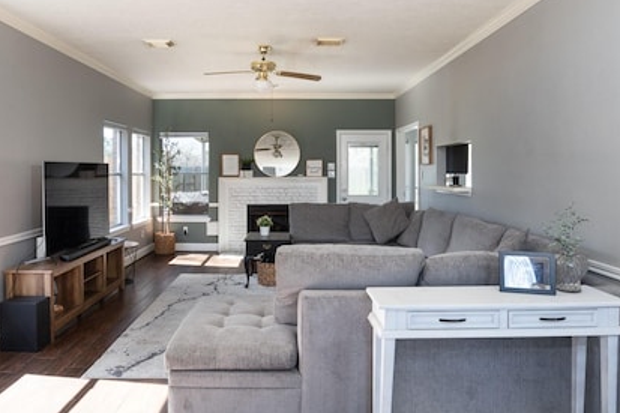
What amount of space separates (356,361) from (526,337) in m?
0.77

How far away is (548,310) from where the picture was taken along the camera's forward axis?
7.12ft

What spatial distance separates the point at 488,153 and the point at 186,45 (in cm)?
296

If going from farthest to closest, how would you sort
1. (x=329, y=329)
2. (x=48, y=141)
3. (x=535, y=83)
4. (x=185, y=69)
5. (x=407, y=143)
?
1. (x=407, y=143)
2. (x=185, y=69)
3. (x=48, y=141)
4. (x=535, y=83)
5. (x=329, y=329)

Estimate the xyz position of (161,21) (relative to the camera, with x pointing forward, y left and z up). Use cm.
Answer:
(399, 121, 151)

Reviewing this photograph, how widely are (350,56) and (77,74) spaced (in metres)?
2.84

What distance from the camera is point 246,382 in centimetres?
236

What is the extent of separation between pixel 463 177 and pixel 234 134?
3.87m

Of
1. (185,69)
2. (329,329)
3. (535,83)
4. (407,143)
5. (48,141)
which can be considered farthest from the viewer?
(407,143)

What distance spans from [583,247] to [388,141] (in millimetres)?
5086

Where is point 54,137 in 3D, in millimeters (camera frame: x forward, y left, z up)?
(4472, 2349, 636)

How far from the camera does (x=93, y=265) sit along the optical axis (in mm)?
4715

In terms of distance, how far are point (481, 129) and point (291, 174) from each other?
12.5 feet

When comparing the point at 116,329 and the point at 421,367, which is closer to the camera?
the point at 421,367

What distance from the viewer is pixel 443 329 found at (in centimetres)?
213

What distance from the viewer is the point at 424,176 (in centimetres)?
633

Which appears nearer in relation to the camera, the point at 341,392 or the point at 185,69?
the point at 341,392

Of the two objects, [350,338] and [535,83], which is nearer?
[350,338]

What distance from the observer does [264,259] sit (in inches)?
212

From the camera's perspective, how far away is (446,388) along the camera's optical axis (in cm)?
245

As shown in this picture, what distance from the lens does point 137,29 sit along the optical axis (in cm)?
419

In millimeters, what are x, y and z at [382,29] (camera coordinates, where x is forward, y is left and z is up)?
(4313, -616, 1530)

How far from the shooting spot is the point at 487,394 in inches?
97.1
